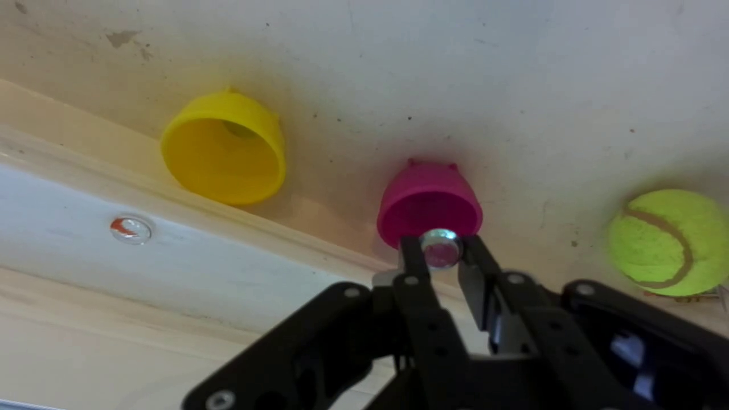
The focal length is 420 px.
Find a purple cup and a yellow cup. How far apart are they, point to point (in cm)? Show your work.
Purple cup: at (429, 202), depth ~ 25.9 cm
Yellow cup: at (223, 150), depth ~ 22.4 cm
Gap in the image plane ~ 11.9 cm
Depth gap = 25.9 - 22.4 = 3.5 cm
Distance = sqrt(gap in the image plane**2 + depth gap**2) = sqrt(11.9**2 + 3.5**2) = 12.4 cm
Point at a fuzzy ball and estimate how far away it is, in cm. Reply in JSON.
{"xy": [666, 241], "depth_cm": 22.5}
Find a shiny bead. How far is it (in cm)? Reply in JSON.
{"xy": [441, 249], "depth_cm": 17.1}
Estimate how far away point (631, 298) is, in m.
0.117
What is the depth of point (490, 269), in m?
0.137
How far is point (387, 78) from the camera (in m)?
0.208
